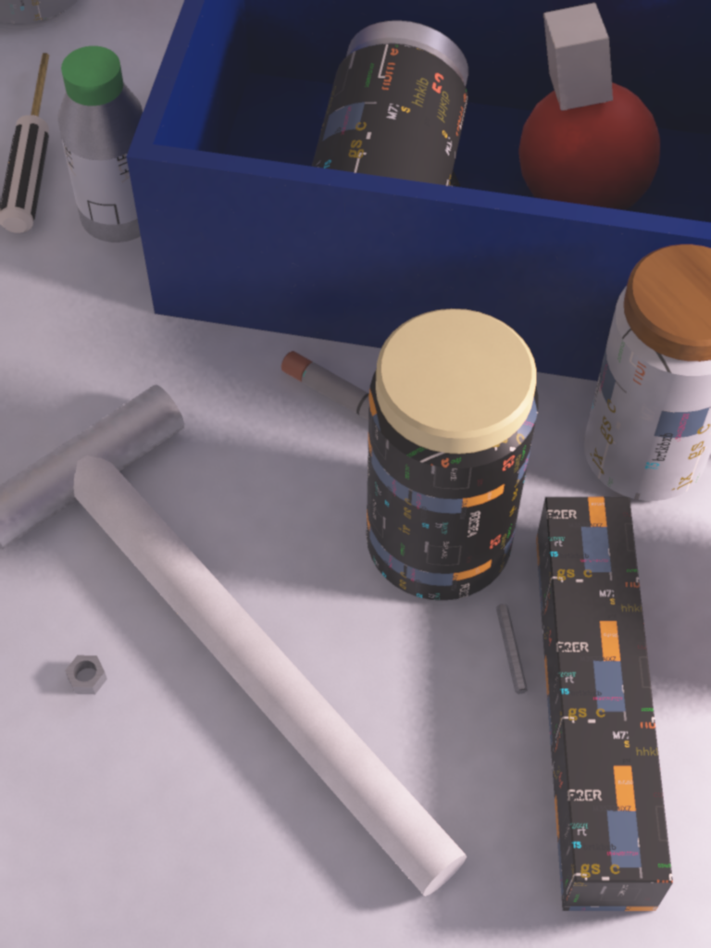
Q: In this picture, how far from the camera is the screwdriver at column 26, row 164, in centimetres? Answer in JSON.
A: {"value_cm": 83.6}
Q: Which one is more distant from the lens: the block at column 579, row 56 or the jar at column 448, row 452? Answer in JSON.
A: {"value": "block"}
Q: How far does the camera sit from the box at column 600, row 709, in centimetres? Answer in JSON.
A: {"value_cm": 63.7}
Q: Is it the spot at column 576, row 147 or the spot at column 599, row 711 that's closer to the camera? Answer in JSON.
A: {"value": "spot at column 599, row 711"}
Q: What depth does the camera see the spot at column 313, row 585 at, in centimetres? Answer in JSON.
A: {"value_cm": 71.6}
